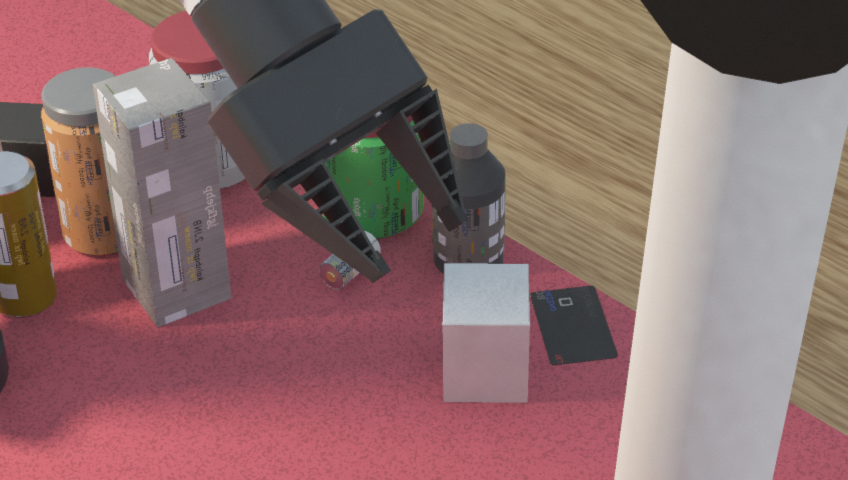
[INFO] closer to camera (the spot at column 658, row 404 vs the box at column 164, row 190): spot at column 658, row 404
[INFO] d_depth(the spot at column 132, row 12, the bottle at column 478, row 202) (feet): 4.8
[INFO] the jar at column 78, row 160 range from camera (feet): 5.0
[INFO] est. distance the jar at column 78, row 160 to the box at column 164, row 190 (feet): 0.4
[INFO] the spot at column 42, row 392 or the spot at column 573, row 259 in front: spot at column 42, row 392
[INFO] the card at column 573, row 325 distance from lens (feet): 5.0
[INFO] true distance the card at column 573, row 325 to the bottle at column 478, row 202 (feet): 0.4
